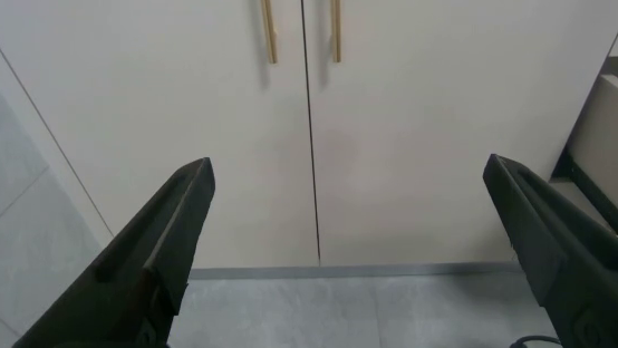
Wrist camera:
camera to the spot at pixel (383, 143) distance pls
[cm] 56.9 cm
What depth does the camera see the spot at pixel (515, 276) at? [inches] 32.5 in
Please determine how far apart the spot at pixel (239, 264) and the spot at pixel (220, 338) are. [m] 0.168 m
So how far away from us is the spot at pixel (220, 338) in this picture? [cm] 77.2 cm
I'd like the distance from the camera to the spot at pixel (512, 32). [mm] 462 mm
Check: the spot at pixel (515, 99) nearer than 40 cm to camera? No
